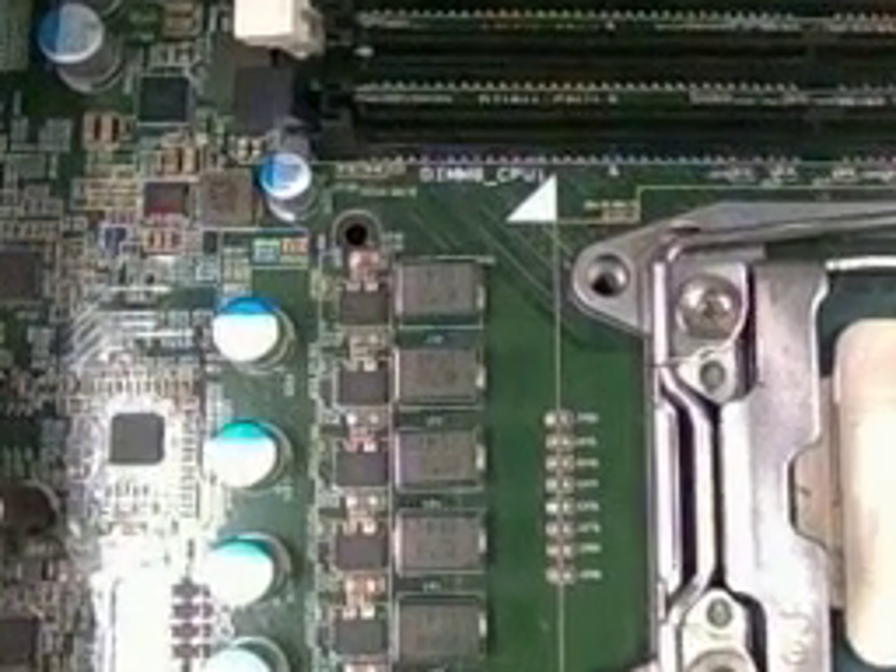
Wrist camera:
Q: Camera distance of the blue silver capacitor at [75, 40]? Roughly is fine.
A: around 0.17 m
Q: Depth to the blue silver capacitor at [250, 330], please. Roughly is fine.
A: around 0.17 m
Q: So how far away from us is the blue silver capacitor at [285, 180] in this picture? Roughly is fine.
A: around 0.17 m
